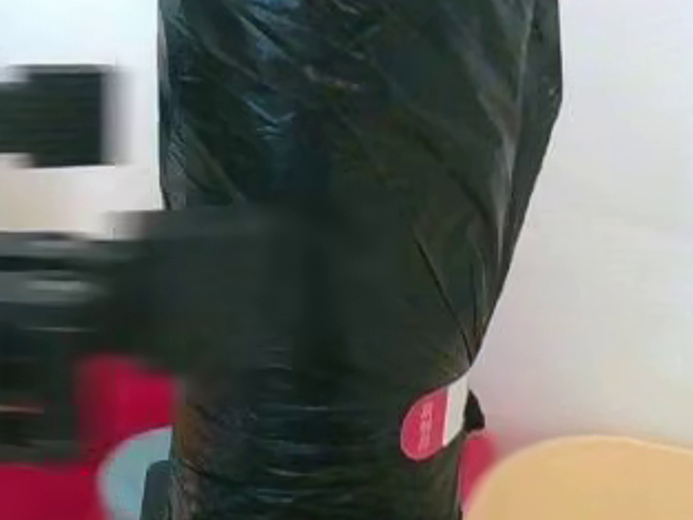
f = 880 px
**Question:** Tell me the distance between the spot at pixel (x=645, y=209) and the spot at pixel (x=687, y=290).
(A) 113 mm
(B) 60 mm
(C) 32 mm
(D) 17 mm
**Answer:** (C) 32 mm

**Question:** How far apart, point to point, are the spot at pixel (x=530, y=483) and the spot at pixel (x=612, y=204)?
(A) 173 mm
(B) 291 mm
(C) 103 mm
**Answer:** (C) 103 mm

**Question:** Any idea how far the spot at pixel (x=618, y=310) is from the spot at pixel (x=348, y=173)?
(A) 116 mm
(B) 166 mm
(C) 237 mm
(D) 338 mm
**Answer:** (C) 237 mm

**Question:** Which of the spot at pixel (x=530, y=483) and the spot at pixel (x=348, y=173) is at the greater distance from the camera?
(A) the spot at pixel (x=530, y=483)
(B) the spot at pixel (x=348, y=173)
**Answer:** (A) the spot at pixel (x=530, y=483)

